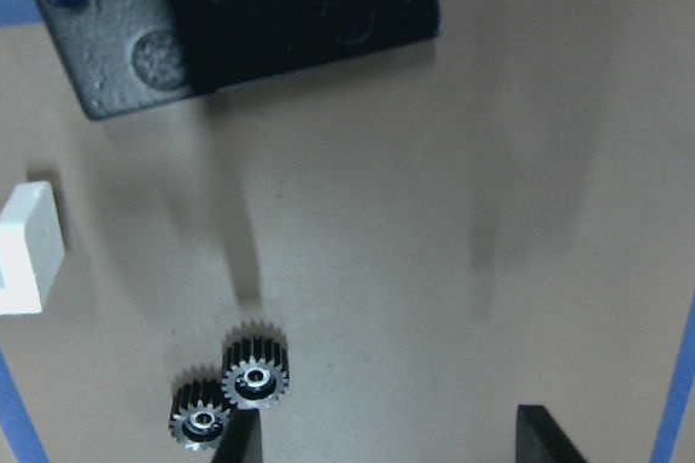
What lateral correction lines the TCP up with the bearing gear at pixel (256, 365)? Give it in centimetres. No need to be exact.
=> 4 centimetres to the left
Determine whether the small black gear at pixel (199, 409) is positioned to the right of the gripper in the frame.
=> No
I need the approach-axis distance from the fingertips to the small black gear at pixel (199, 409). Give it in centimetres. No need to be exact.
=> 2 centimetres
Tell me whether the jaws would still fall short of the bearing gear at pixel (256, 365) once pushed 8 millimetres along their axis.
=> Yes
